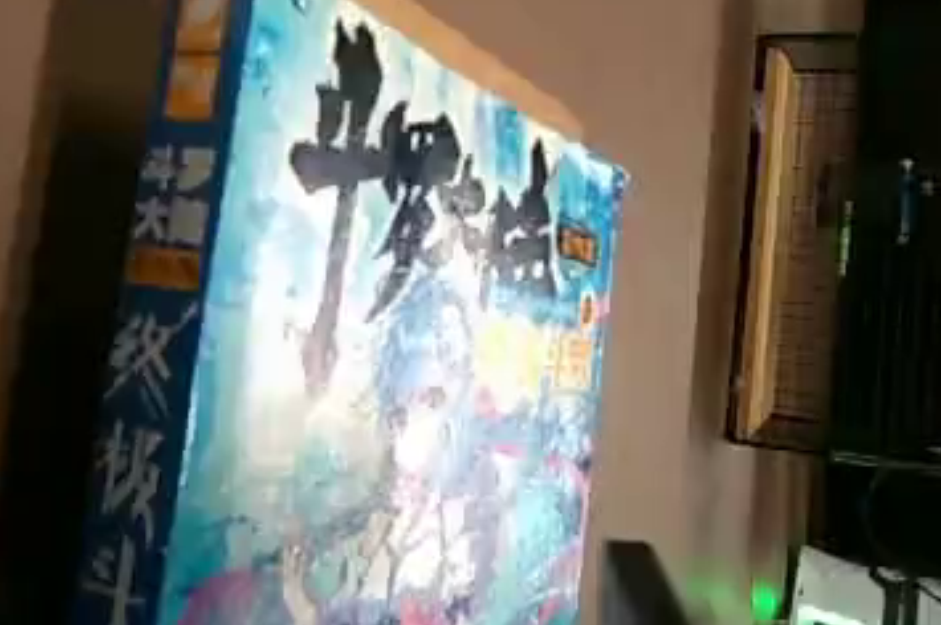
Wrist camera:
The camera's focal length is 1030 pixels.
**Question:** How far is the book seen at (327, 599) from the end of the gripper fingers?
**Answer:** 0.005 metres

